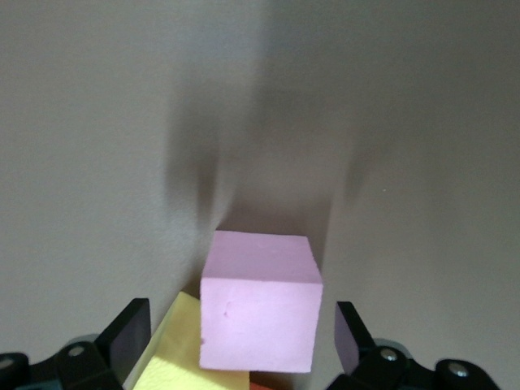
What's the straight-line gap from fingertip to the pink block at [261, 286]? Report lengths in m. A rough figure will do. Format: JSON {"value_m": 0.02}
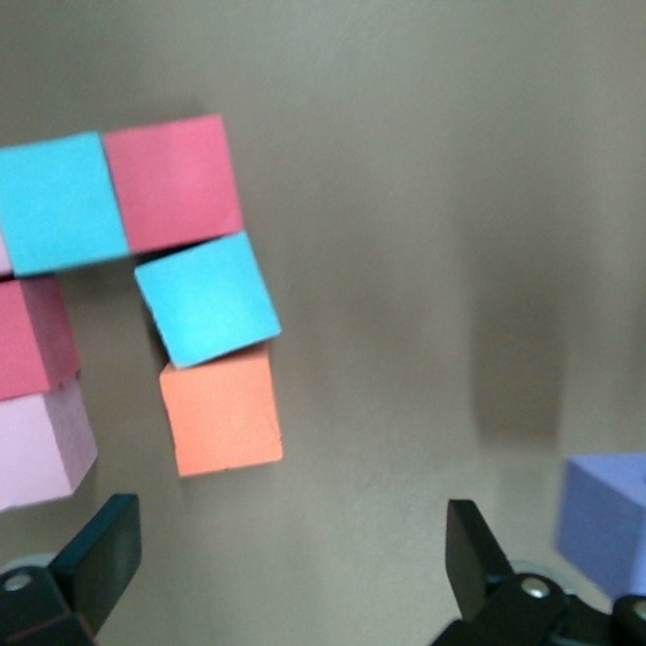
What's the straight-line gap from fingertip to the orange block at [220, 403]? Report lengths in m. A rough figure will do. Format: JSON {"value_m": 0.13}
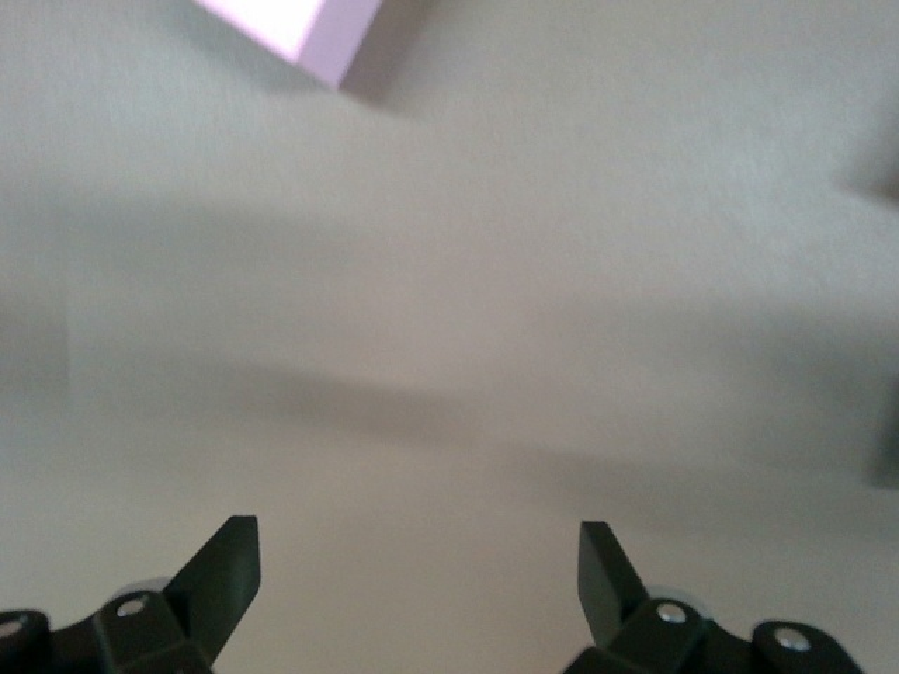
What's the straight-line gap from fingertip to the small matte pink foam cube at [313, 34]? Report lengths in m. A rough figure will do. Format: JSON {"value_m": 0.18}
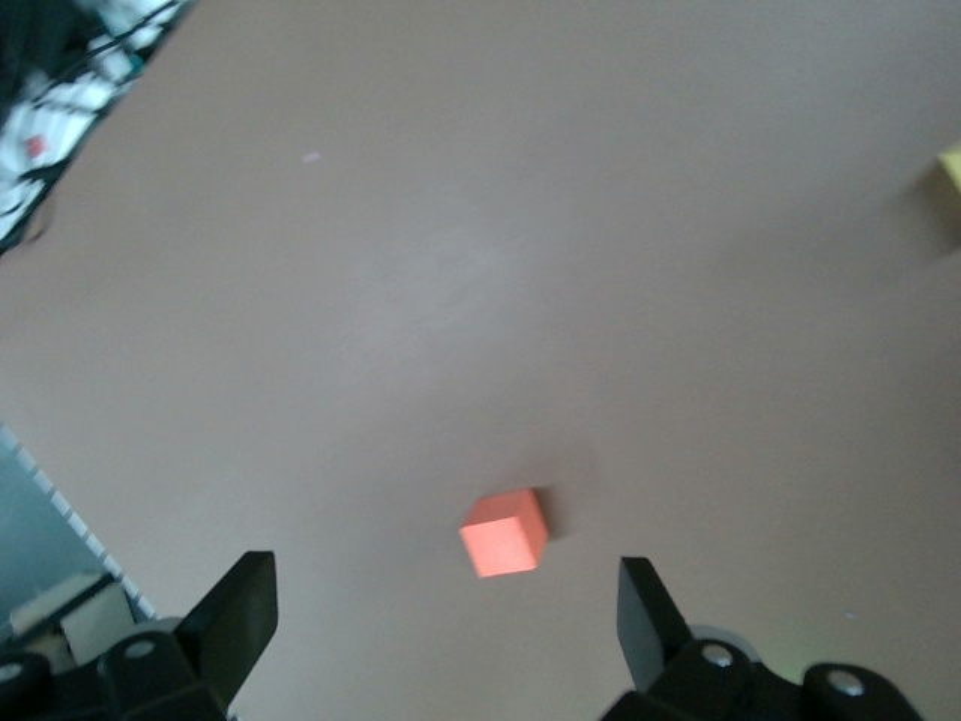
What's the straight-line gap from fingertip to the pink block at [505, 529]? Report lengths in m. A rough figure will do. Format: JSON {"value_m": 0.42}
